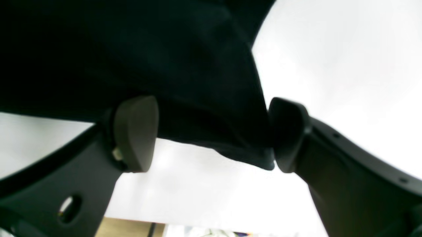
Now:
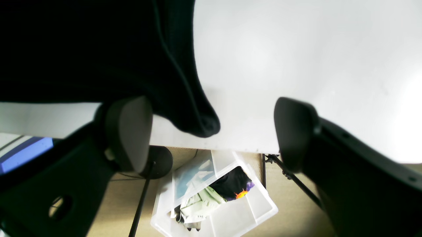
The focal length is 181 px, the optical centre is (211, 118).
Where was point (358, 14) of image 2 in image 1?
[375, 109]
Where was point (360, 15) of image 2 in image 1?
[377, 109]
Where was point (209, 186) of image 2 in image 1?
hidden
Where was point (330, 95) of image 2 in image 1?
hidden
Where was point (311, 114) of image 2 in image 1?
on the gripper
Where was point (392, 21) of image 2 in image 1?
[410, 113]
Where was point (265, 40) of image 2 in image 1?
hidden
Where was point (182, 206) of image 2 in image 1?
out of view
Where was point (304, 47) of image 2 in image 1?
hidden
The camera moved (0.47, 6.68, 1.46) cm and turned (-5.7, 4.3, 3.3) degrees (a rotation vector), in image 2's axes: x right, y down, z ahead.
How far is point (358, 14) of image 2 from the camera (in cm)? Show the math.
Match in image 1: (375, 109)
Lens distortion: small
Corrected for the turn = (375, 109) rotated by (5.7, -4.3, -3.3) degrees = (352, 83)
Parallax in y = 83 - 14 = 69 px
Pixels from centre = 83 - 118 = -35 px
Depth = (focal length × move down - pixels from centre × move ahead) / parallax = (181 × 6.68 - (-35) × 1.46) / 69 = (1209.08 - (-51.1)) / 69 = 1260.18 / 69 = 18.3 cm
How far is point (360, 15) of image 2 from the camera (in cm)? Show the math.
Match in image 1: (377, 109)
Lens distortion: small
Corrected for the turn = (377, 109) rotated by (5.7, -4.3, -3.3) degrees = (354, 83)
Parallax in y = 83 - 15 = 68 px
Pixels from centre = 83 - 118 = -35 px
Depth = (focal length × move down - pixels from centre × move ahead) / parallax = (181 × 6.68 - (-35) × 1.46) / 68 = (1209.08 - (-51.1)) / 68 = 1260.18 / 68 = 18.5 cm
